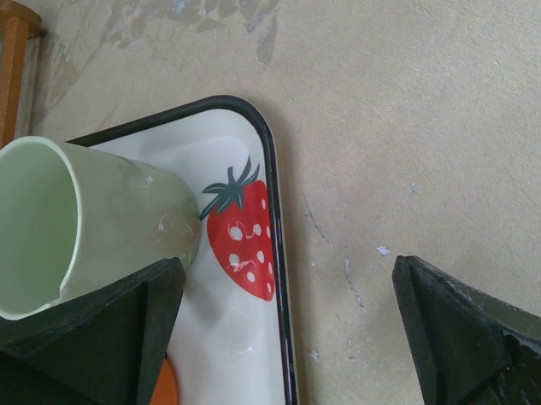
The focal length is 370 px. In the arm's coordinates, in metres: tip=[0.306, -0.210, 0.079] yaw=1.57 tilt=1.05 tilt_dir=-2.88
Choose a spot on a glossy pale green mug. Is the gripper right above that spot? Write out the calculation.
Glossy pale green mug: at (80, 214)
Spot straight below the gripper: (340, 265)
Offset right in the image: about -0.085 m
Offset up in the image: about 0.021 m
Image right, in the arm's axes = (cos(yaw), sin(yaw)) = (cos(1.57), sin(1.57)) = (0.001, 1.000)
Image up, in the arm's axes = (-sin(yaw), cos(yaw)) = (-1.000, 0.001)
Move = offset right * image right + offset up * image up = -0.085 * (0.001, 1.000) + 0.021 * (-1.000, 0.001) = (-0.021, -0.085) m
Target = tip + move = (0.306, -0.210) + (-0.021, -0.085) = (0.285, -0.295) m
Length of the move = sqrt((-0.021)^2 + (-0.085)^2) = 0.088 m
Lined up (within 0.02 m)? 0.088 >= 0.02, so no
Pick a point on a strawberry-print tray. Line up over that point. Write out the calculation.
Strawberry-print tray: at (206, 140)
Spot straight below the gripper: (340, 265)
Offset right in the image: about -0.089 m
Offset up in the image: about 0.080 m
Image right, in the arm's axes = (cos(yaw), sin(yaw)) = (cos(1.57), sin(1.57)) = (0.001, 1.000)
Image up, in the arm's axes = (-sin(yaw), cos(yaw)) = (-1.000, 0.001)
Move = offset right * image right + offset up * image up = -0.089 * (0.001, 1.000) + 0.080 * (-1.000, 0.001) = (-0.080, -0.089) m
Target = tip + move = (0.306, -0.210) + (-0.080, -0.089) = (0.226, -0.299) m
Length of the move = sqrt((-0.080)^2 + (-0.089)^2) = 0.120 m
Lined up already (within 0.02 m)? 0.120 >= 0.02, so no
